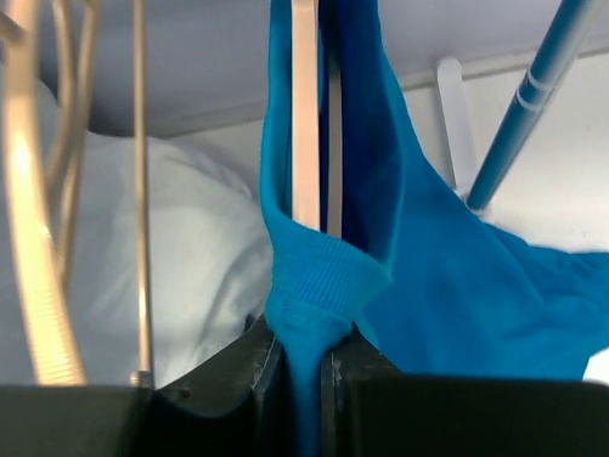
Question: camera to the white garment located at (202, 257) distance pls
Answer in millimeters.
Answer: 481 millimeters

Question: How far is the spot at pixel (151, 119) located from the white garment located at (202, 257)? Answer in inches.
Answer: 9.3 inches

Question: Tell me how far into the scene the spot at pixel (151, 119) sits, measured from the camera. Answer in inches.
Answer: 24.4 inches

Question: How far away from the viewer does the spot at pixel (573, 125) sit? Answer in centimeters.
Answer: 54.9 centimeters

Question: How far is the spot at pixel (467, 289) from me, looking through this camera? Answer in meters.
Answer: 0.486 meters

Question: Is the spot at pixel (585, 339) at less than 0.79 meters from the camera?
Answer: Yep

